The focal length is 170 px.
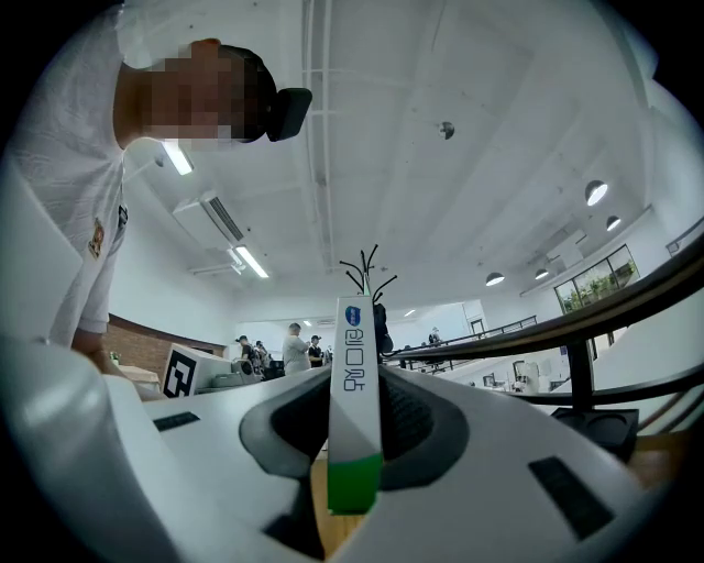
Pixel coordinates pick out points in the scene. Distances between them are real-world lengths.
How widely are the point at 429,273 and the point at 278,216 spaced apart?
15.916 feet

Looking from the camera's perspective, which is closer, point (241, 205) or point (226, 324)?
point (241, 205)

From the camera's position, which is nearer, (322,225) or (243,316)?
(322,225)

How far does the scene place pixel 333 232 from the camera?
13.064 feet

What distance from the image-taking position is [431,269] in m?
5.447

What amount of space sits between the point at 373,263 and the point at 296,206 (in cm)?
299.6

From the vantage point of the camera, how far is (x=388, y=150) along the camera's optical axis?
2373 millimetres

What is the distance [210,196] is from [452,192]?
182.11 inches

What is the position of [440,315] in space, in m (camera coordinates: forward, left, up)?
(6.137, -3.455, -1.194)

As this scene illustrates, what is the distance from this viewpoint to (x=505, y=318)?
5236mm

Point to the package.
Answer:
(354, 408)

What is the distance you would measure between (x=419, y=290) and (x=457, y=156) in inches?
153.19

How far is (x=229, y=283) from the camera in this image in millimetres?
4622

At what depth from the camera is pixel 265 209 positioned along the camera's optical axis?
9.797 ft

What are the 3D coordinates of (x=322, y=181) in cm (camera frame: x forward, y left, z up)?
(270.5, 55.8, 186.9)

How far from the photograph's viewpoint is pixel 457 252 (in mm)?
5074

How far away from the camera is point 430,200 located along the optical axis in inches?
133.04

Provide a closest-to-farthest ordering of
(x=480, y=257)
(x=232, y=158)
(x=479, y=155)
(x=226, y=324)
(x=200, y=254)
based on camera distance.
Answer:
(x=232, y=158) → (x=479, y=155) → (x=200, y=254) → (x=226, y=324) → (x=480, y=257)
